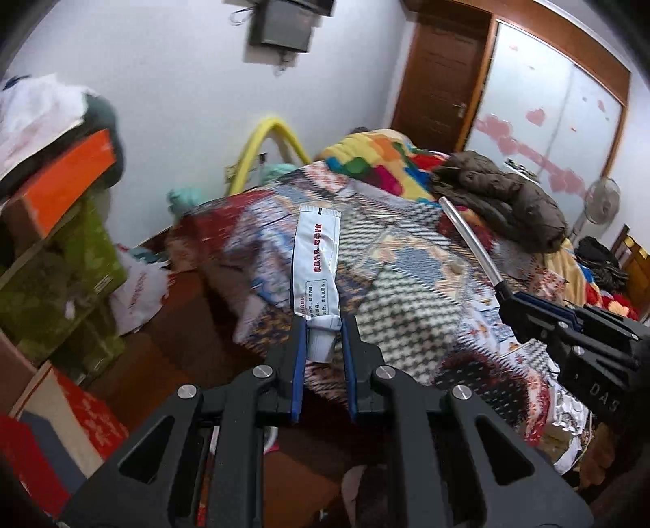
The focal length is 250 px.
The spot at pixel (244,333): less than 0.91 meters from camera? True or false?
true
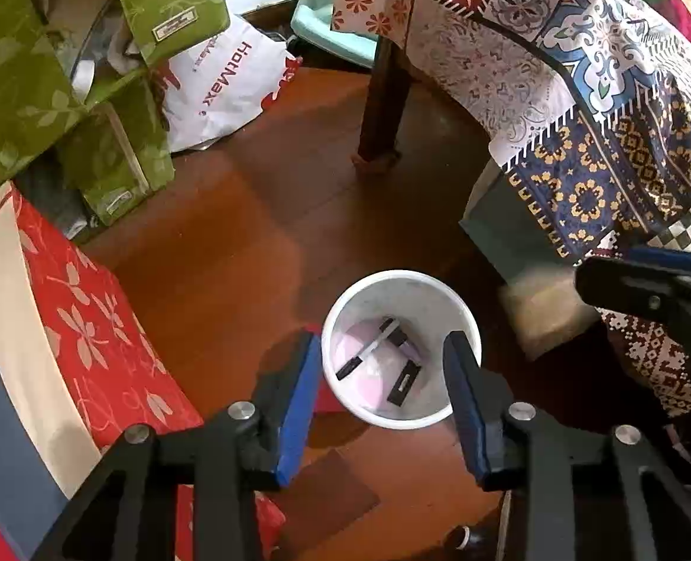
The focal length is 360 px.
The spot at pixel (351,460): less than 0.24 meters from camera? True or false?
false
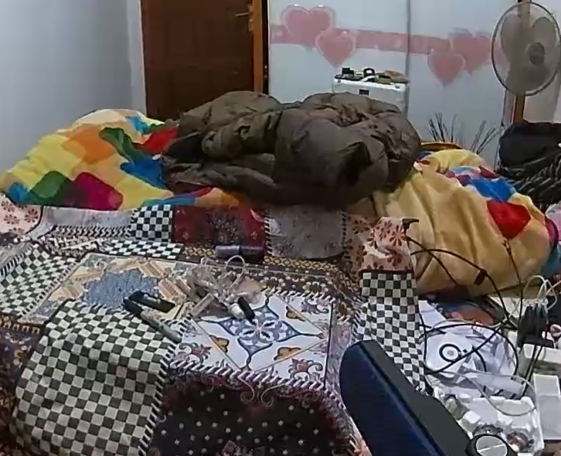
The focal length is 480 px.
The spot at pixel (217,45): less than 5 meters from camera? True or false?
true
